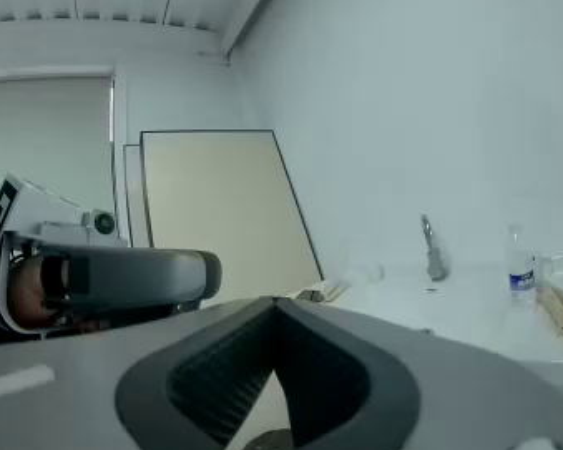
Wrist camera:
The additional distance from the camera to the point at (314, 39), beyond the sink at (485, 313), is 59 centimeters.
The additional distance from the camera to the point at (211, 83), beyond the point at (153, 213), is 64 centimeters.
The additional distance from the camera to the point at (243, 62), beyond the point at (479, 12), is 139 centimeters.
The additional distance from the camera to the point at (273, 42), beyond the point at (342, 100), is 36 centimeters.
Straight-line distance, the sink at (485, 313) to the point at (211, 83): 230 centimeters.
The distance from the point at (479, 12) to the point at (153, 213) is 169 centimeters.
